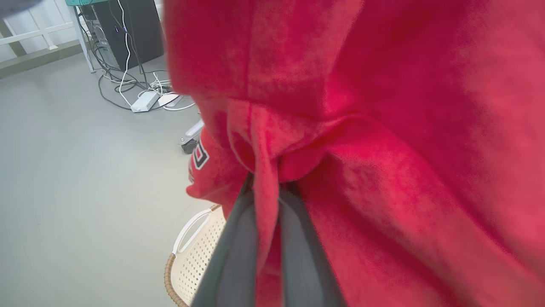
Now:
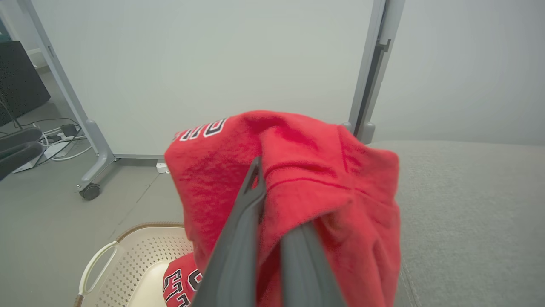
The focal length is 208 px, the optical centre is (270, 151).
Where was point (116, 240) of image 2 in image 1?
[211, 209]
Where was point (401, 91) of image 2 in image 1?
out of view
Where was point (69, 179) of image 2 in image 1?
[174, 130]
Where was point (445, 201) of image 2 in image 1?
out of view
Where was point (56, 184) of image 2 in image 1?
[164, 131]
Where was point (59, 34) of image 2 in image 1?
out of view
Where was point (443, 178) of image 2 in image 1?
out of view
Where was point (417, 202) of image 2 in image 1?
out of view
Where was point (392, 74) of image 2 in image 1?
out of view
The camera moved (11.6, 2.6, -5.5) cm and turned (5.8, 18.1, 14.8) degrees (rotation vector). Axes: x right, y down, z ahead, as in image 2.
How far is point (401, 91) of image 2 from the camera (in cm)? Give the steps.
In image 1: out of view, so can't triangulate
Estimated depth: about 63.8 cm
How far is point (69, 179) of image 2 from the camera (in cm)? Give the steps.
In image 1: (174, 130)
Lens distortion: too large to triangulate
Estimated depth: about 85.3 cm
